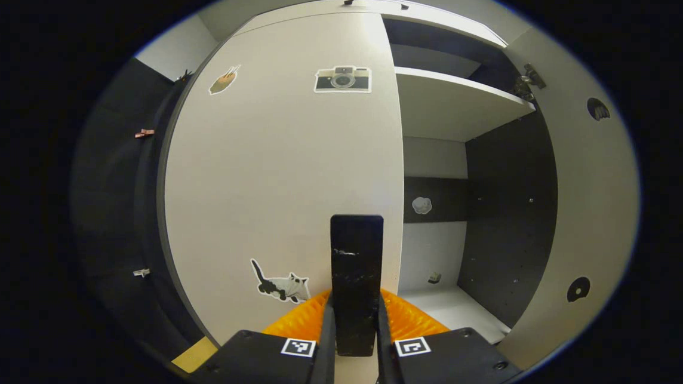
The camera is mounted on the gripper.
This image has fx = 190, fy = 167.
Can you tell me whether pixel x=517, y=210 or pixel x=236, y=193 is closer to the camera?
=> pixel x=236, y=193
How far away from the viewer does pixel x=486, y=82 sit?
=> about 0.250 meters
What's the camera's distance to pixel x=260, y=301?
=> about 0.149 meters
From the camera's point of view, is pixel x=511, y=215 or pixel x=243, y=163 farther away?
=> pixel x=511, y=215
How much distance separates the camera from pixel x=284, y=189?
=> about 0.147 meters
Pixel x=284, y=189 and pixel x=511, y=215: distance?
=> about 0.363 meters
